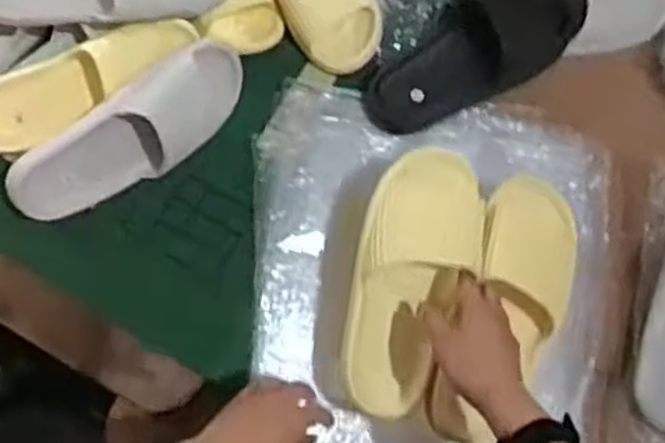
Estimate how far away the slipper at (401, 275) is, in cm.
73.3
